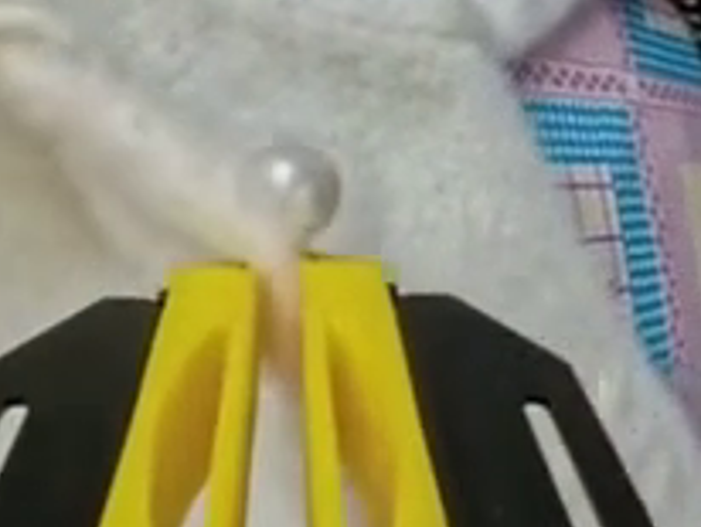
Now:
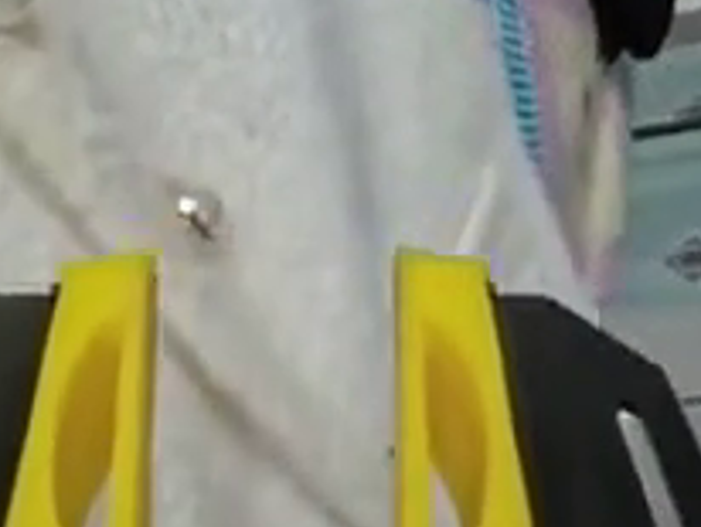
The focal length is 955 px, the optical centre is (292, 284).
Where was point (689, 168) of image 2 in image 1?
out of view
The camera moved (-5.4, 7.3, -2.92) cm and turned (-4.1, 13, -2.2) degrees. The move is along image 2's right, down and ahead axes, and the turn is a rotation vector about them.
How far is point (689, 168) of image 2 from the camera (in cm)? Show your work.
Match in image 1: out of view, so can't triangulate
Depth by eye ≈ 258.7 cm
